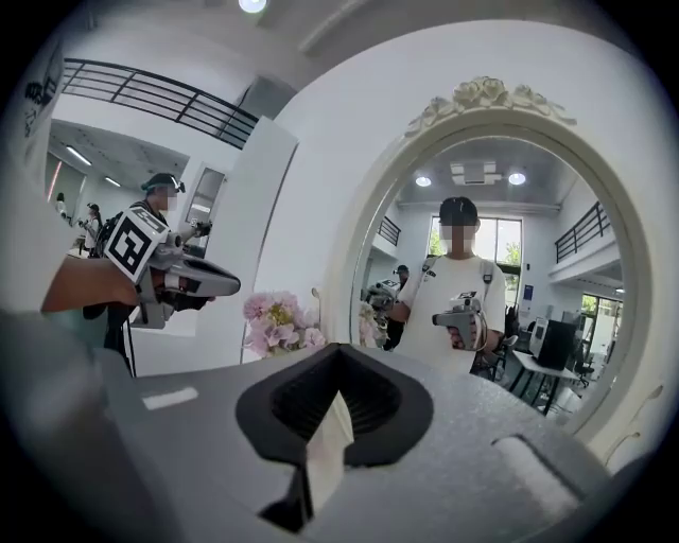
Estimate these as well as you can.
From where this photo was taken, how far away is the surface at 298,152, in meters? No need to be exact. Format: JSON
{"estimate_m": 0.73}
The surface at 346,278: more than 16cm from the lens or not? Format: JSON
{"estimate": true}
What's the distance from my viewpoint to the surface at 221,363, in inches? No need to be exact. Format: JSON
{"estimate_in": 26}
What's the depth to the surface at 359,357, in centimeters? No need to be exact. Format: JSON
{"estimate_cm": 9}
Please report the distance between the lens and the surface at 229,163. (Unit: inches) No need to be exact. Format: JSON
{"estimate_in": 82}
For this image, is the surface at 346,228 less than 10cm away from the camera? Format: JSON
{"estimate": false}
